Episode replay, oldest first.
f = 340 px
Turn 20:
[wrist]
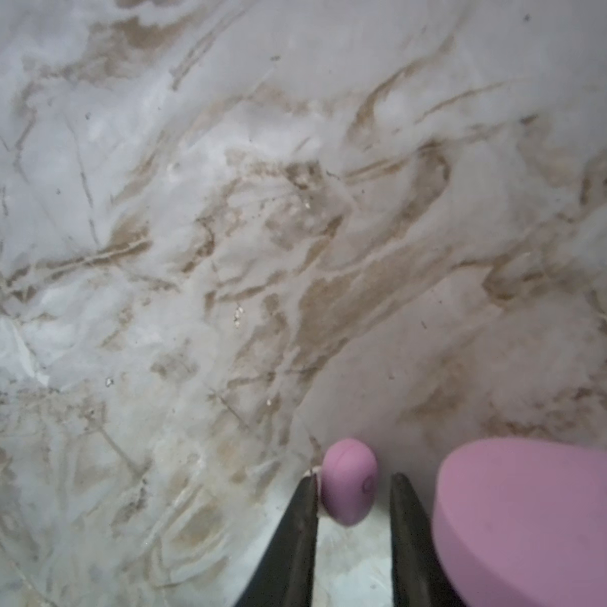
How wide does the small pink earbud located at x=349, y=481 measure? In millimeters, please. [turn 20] 16 mm.
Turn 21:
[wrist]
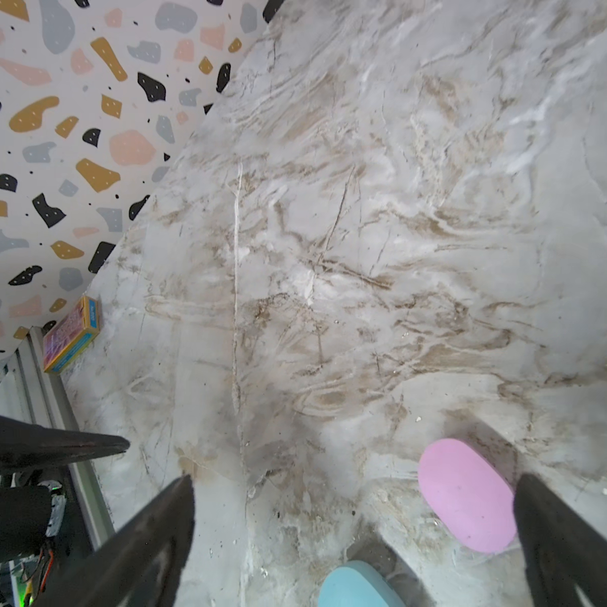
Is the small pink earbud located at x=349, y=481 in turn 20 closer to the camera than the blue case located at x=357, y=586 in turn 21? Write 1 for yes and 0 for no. 1
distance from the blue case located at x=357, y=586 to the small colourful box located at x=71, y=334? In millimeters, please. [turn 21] 470 mm.
